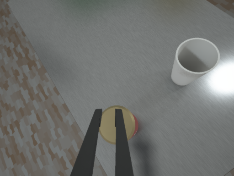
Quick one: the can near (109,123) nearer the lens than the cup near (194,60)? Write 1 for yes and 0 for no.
1
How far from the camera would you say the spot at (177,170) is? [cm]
Close to 30 cm.
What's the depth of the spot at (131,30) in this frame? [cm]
42 cm, roughly.
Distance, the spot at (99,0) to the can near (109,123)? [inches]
roughly 18 in
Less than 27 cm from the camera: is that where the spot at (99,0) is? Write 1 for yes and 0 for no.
0
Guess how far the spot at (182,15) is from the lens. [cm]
Estimated at 39 cm.
